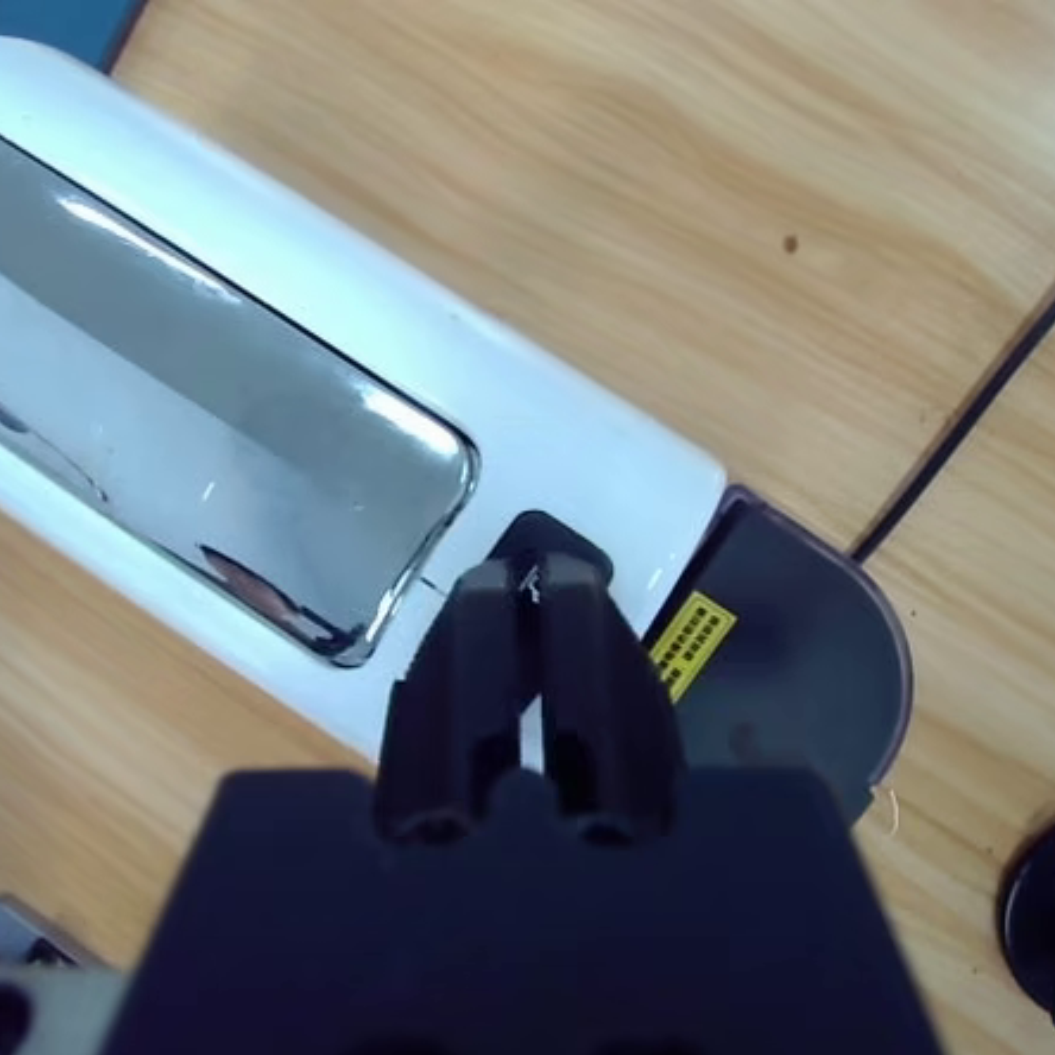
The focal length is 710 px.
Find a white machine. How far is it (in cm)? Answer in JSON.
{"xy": [260, 426], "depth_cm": 12.6}
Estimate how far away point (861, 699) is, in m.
0.170
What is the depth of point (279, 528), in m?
0.128
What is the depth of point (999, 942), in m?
0.334
